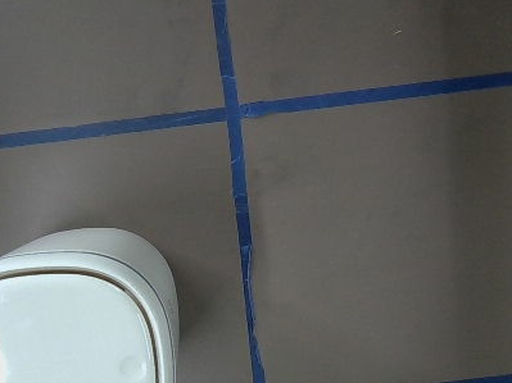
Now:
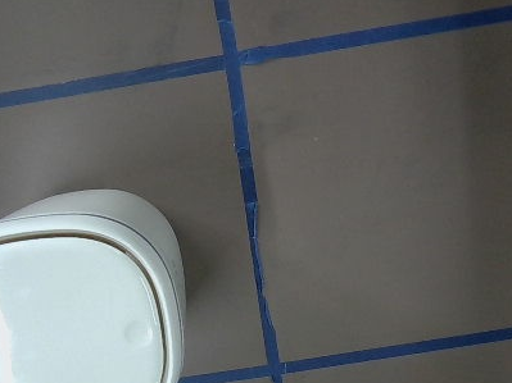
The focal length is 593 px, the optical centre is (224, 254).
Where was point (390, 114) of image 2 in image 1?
[380, 169]
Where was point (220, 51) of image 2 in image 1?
[222, 104]
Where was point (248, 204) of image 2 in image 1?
[243, 247]
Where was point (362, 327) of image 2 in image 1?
[348, 370]
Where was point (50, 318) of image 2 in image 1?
[49, 350]
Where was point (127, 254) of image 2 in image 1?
[126, 291]
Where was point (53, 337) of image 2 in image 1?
[51, 368]
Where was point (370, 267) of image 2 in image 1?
[357, 312]
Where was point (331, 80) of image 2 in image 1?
[325, 134]
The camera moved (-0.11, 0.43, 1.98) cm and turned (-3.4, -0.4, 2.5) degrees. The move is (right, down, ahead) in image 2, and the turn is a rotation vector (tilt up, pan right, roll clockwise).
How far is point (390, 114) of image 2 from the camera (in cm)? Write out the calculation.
In image 1: (380, 169)
Lens distortion: small
Without the rotation = (380, 169) rotated by (3.4, 0.4, -2.5) degrees = (381, 126)
Disparity in y = 126 − 114 = 12 px
Pixels from centre = 126 − 254 = -128 px
Depth = (focal length × move down − pixels from centre × move ahead) / disparity = (593 × 0.43 − (-128) × 1.98) / 12 = (254.99 − (-253.44)) / 12 = 508.43 / 12 = 42.4 cm
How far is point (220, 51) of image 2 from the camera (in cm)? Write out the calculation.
In image 1: (222, 104)
Lens distortion: small
Without the rotation = (222, 104) rotated by (3.4, 0.4, -2.5) degrees = (219, 66)
Disparity in y = 66 − 51 = 15 px
Pixels from centre = 66 − 254 = -188 px
Depth = (focal length × move down − pixels from centre × move ahead) / disparity = (593 × 0.43 − (-188) × 1.98) / 15 = (254.99 − (-372.24)) / 15 = 627.23 / 15 = 41.8 cm
